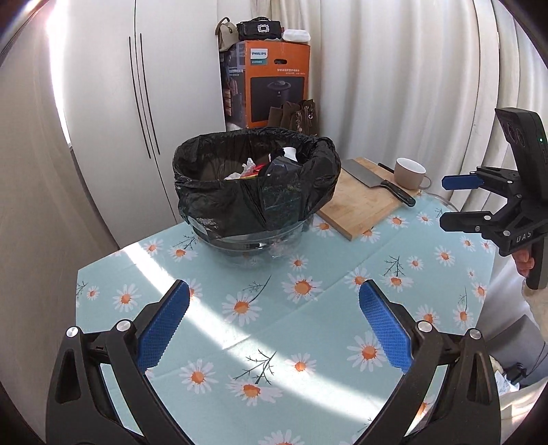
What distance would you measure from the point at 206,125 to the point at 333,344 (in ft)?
4.371

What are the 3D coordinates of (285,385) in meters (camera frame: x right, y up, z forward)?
(0.015, -0.214, 0.217)

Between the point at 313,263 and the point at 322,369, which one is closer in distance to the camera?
the point at 322,369

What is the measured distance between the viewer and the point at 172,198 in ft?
4.386

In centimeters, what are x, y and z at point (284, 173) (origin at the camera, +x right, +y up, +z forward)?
(1.3, 5.7, 24.0)

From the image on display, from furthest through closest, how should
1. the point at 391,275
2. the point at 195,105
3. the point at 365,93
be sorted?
the point at 195,105 > the point at 365,93 > the point at 391,275

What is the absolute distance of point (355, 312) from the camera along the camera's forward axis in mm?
295

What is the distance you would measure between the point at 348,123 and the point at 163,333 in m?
1.217

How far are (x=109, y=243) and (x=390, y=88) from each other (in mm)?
1859

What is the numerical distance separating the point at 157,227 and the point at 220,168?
1.204m

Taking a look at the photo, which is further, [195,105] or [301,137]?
[195,105]

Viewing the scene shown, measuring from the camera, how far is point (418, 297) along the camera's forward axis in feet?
0.981

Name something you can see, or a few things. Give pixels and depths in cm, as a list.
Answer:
- daisy-print table (291, 329): 28.1 cm
- black trash bag (255, 192): 24.1 cm

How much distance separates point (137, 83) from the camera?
0.788 metres

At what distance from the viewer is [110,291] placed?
1.018ft

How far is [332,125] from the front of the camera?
3.653 ft

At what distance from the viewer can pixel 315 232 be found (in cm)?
43.4

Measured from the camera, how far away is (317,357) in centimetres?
24.5
